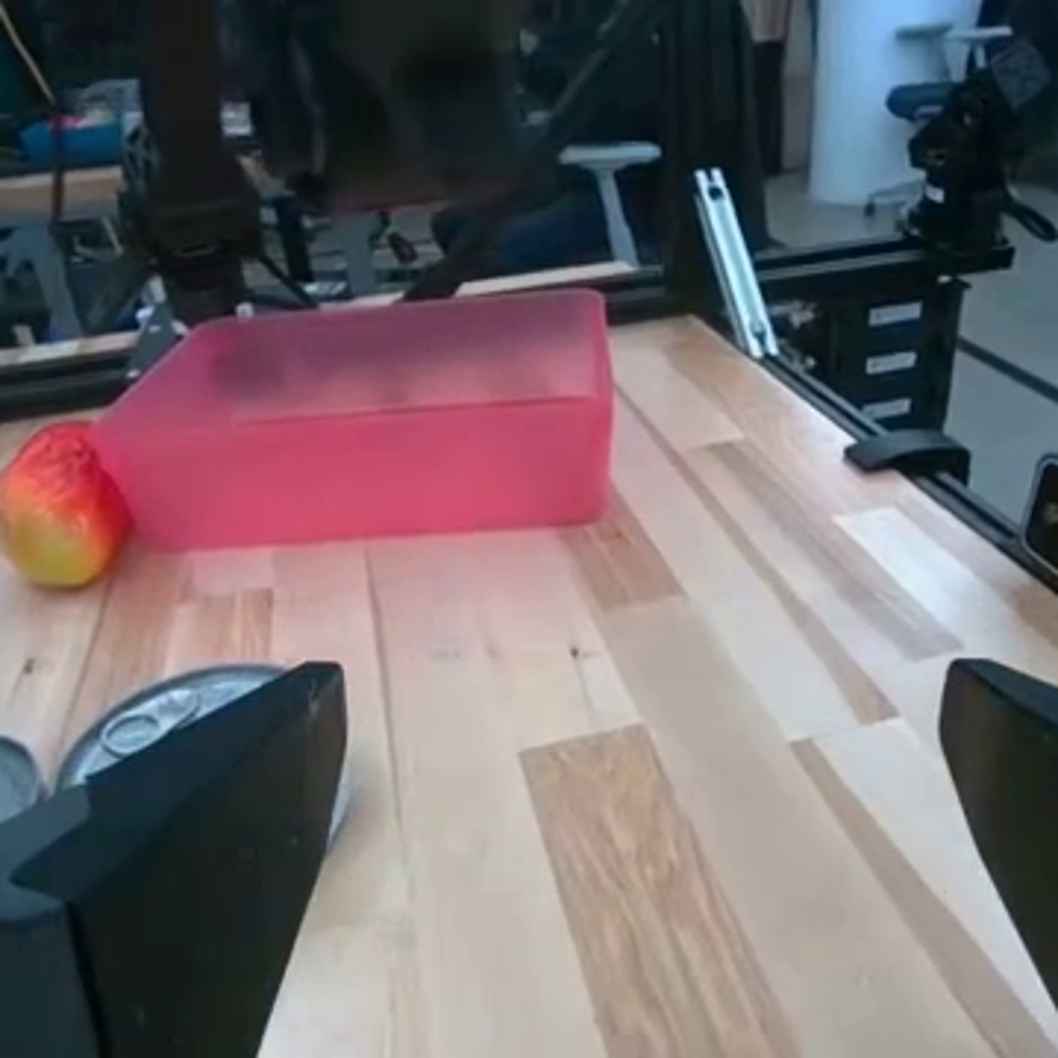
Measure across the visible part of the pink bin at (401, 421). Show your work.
Real span: about 23.8 cm
Edge pixels: (98, 440), (611, 405)
Span in pixels = sqrt((611 - 98)^2 + (440 - 405)^2) = 514 px
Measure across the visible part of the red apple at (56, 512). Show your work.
Real span: about 7.2 cm
Edge pixels: (26, 445), (87, 582)
Span in pixels = sqrt((87 - 26)^2 + (582 - 445)^2) = 150 px
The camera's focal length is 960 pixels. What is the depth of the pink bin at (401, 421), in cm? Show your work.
Distance from the camera = focal length * real span / span in pixels = 960 * 23.8 / 514 = 44.5 cm
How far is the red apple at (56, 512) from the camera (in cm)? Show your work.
Distance from the camera = focal length * real span / span in pixels = 960 * 7.2 / 150 = 46.1 cm
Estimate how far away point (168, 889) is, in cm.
6.8
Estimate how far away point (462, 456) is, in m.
0.447
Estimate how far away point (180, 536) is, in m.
0.471
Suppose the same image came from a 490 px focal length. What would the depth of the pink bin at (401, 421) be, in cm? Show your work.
Distance from the camera = focal length * real span / span in pixels = 490 * 23.8 / 514 = 22.7 cm
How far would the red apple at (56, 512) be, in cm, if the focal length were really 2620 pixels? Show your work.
Distance from the camera = focal length * real span / span in pixels = 2620 * 7.2 / 150 = 125.8 cm
